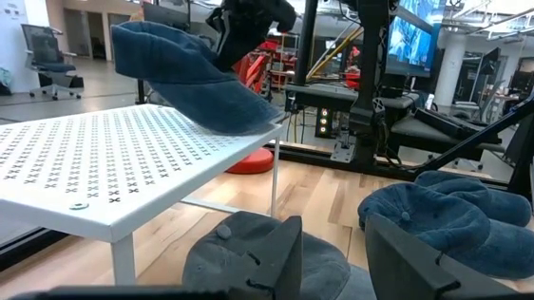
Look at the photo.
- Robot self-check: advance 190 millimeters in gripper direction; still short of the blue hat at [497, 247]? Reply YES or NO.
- YES.
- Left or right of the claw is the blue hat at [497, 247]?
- Right.
